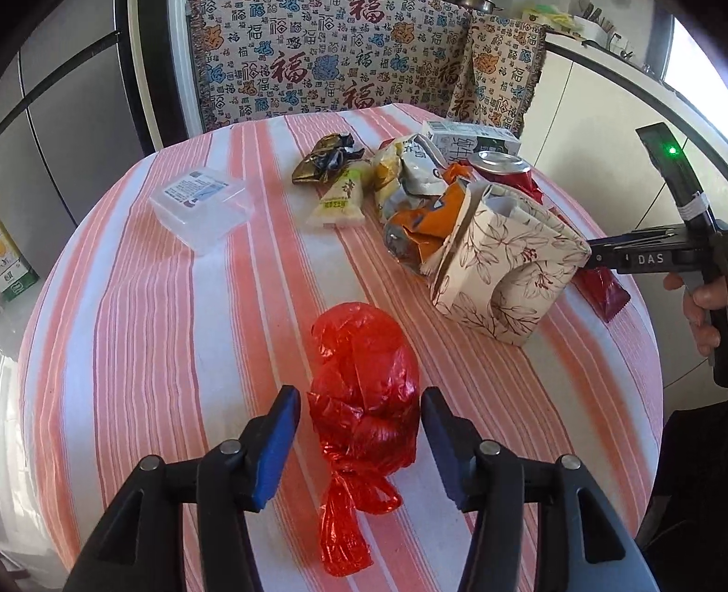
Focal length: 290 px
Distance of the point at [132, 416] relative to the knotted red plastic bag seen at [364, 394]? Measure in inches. It's about 5.7 in.
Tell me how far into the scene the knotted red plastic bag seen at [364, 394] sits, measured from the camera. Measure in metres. 0.105 m, roughly.
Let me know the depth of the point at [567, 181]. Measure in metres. It's about 0.678 m away.
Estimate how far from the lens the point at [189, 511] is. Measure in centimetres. Roughly 9.2 cm from the viewpoint.
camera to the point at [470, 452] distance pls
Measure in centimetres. Maybe 7.2 cm.
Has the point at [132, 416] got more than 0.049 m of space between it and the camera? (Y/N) Y
